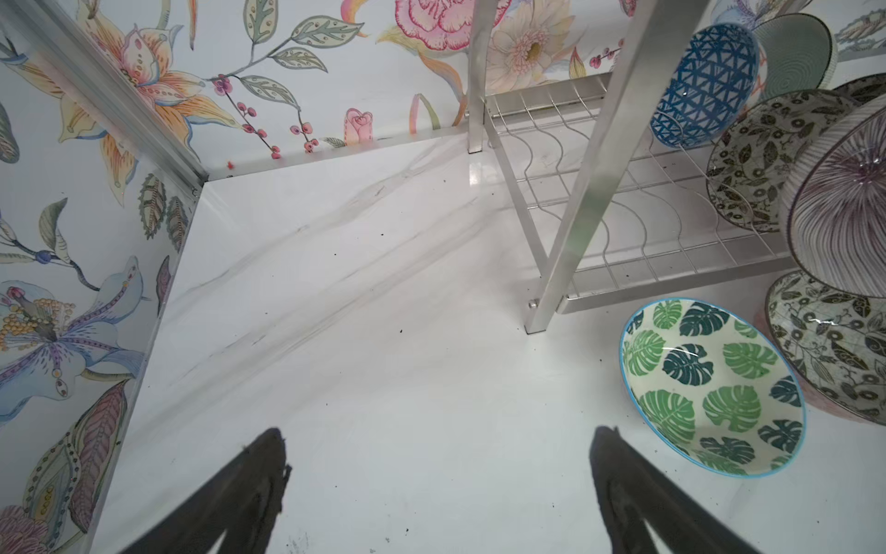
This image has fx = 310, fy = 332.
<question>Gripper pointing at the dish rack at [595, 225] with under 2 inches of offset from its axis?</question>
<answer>No</answer>
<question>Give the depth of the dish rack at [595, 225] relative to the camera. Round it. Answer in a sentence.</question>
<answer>Measured from the camera, the dish rack at [595, 225] is 7 inches away.</answer>
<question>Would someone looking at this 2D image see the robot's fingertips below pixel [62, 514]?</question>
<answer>No.</answer>
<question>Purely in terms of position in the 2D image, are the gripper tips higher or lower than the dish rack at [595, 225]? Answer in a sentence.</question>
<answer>The gripper tips are lower in the 2D image.</answer>
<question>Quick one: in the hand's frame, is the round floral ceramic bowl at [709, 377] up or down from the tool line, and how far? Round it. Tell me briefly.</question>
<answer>Go 5 inches down.</answer>
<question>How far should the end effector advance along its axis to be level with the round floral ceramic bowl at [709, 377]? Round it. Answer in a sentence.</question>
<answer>The round floral ceramic bowl at [709, 377] lies ahead of the gripper tips, along the gripper axis, by 6 inches.</answer>
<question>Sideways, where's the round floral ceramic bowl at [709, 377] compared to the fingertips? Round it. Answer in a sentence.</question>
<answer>Centering the tool tip on the round floral ceramic bowl at [709, 377] calls for a sideways translation of 9 inches right.</answer>
